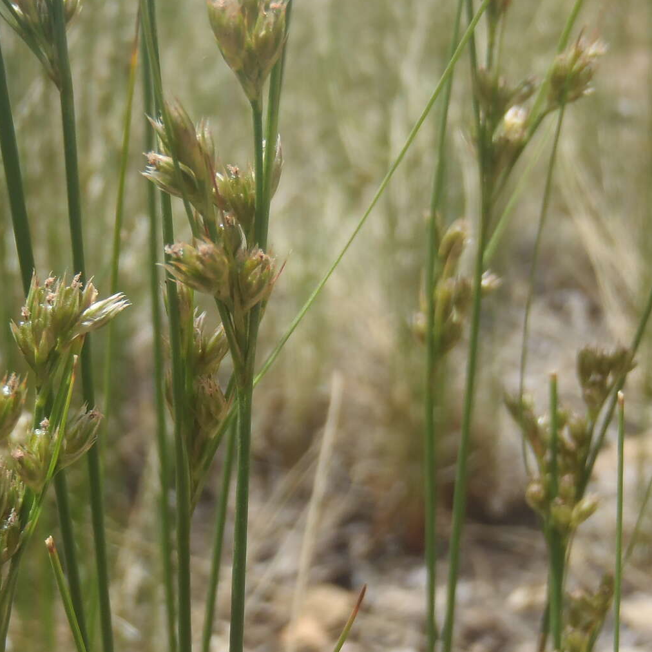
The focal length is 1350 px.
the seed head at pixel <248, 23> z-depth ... 11 cm
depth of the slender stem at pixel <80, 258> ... 12 cm
